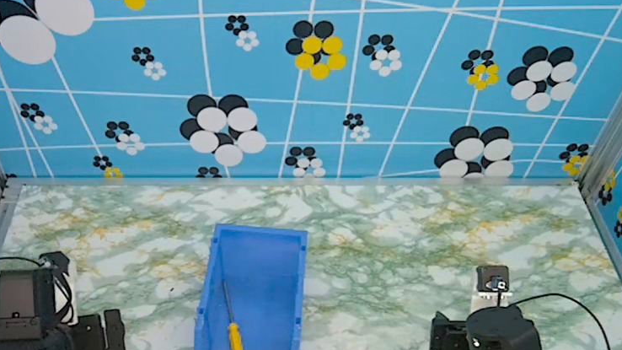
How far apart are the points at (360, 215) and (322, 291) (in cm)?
19.1
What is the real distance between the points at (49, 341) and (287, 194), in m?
0.61
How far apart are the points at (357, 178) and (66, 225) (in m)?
0.58
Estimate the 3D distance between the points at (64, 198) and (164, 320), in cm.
35.2
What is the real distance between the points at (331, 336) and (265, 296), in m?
0.13
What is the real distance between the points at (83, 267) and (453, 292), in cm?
64.6
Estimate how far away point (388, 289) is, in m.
1.07
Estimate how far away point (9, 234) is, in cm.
115.1
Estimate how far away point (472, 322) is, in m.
0.65
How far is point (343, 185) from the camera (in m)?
1.23
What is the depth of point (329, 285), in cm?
107.1
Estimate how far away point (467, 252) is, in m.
1.12
